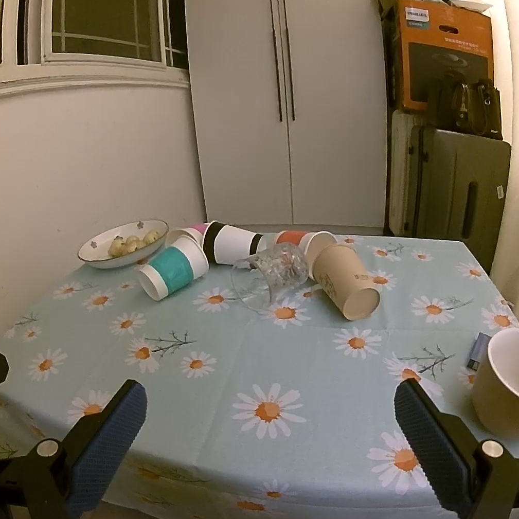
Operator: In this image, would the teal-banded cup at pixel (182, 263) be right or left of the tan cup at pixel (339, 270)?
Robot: Left
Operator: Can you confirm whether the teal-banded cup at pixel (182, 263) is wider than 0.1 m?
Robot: No
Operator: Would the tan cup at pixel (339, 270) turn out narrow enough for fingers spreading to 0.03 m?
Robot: No
